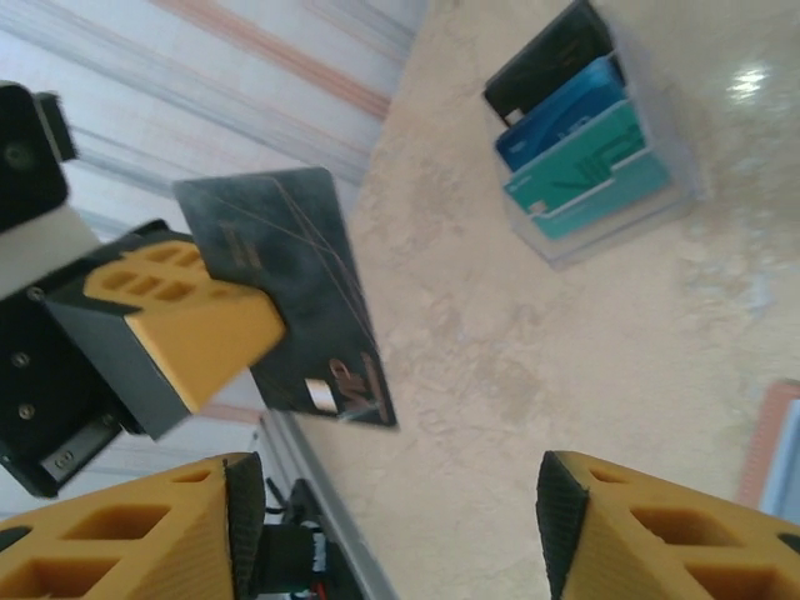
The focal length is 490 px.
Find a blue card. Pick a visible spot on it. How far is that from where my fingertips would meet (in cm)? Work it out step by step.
Where the fingertips would meet: pixel (400, 474), depth ≈ 9.4 cm
Blue card: pixel (595, 88), depth ≈ 28.8 cm
Forward = object depth − fingertip depth = 28.8 − 9.4 = 19.4 cm
Right of the fingertips ≈ 11.6 cm
Down from the fingertips ≈ -15.7 cm
Total distance = √(forward² + right² + down²) = √(19.4² + 11.6² + (-15.7)²) = 27.5 cm
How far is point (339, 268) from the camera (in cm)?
13.2
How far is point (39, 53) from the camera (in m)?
0.56
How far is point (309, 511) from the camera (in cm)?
54.3
